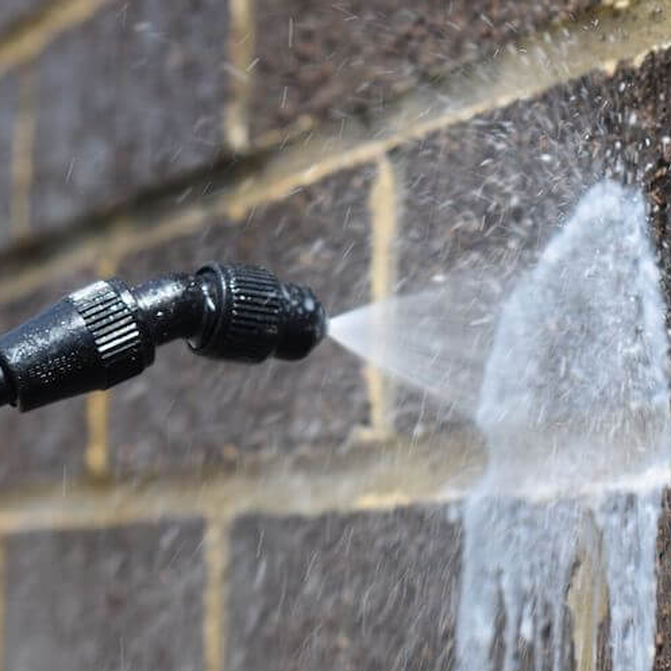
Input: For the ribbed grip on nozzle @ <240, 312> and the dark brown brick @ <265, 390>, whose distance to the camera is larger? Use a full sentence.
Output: Of the ribbed grip on nozzle @ <240, 312> and the dark brown brick @ <265, 390>, the one farther from the camera is the dark brown brick.
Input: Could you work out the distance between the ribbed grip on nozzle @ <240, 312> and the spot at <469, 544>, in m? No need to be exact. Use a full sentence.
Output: The distance of the ribbed grip on nozzle @ <240, 312> from the spot at <469, 544> is about 0.09 m.
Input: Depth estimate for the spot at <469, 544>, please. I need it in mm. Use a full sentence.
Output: From the lens, the spot at <469, 544> is about 506 mm away.
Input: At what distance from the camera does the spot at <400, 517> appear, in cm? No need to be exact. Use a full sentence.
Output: The spot at <400, 517> has a depth from the camera of 53 cm.
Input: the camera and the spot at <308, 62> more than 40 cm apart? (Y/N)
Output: Y
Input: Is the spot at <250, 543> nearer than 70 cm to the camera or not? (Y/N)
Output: Y
